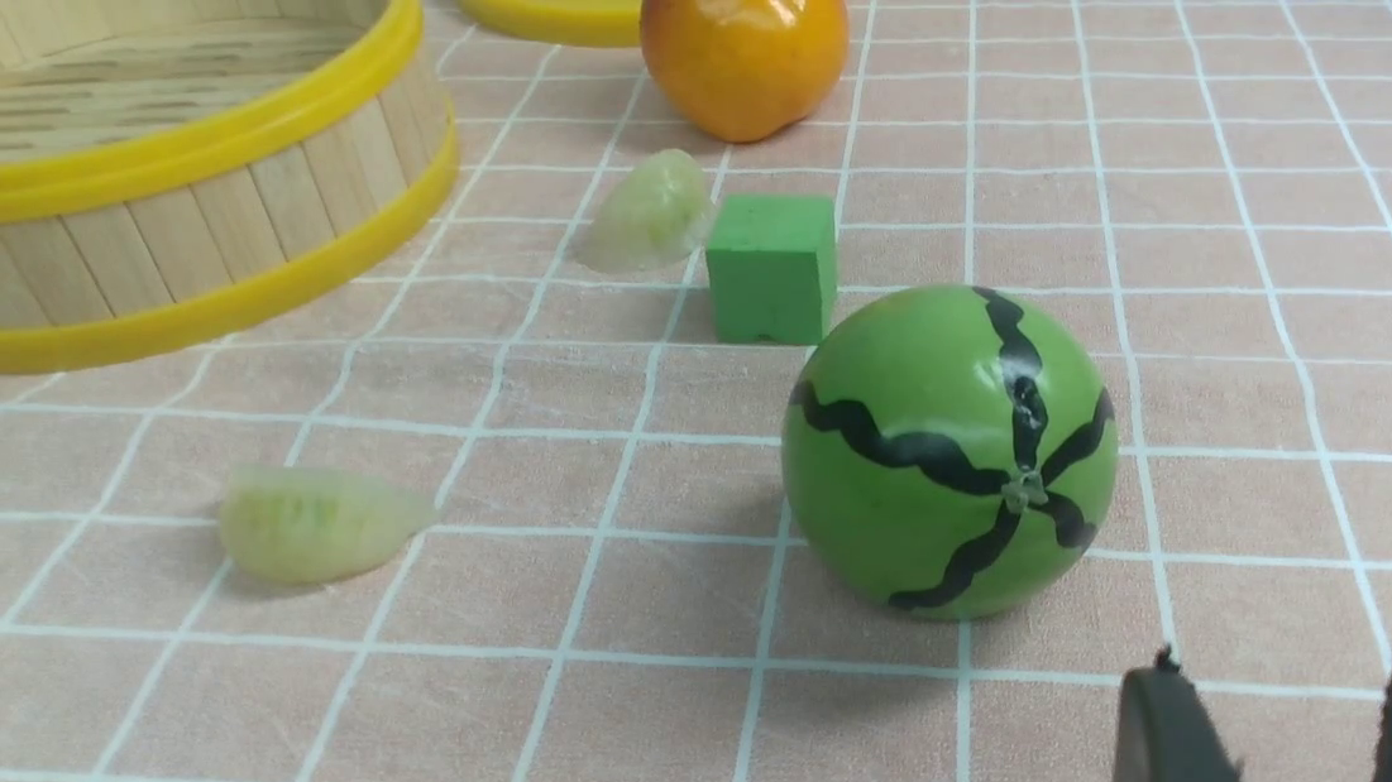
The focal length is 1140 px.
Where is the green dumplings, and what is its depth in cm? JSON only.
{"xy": [317, 522], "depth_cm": 29.5}
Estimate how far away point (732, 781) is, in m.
0.255
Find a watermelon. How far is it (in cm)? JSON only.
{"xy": [948, 447], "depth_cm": 23.1}
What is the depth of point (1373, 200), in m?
0.404
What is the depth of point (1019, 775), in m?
0.252
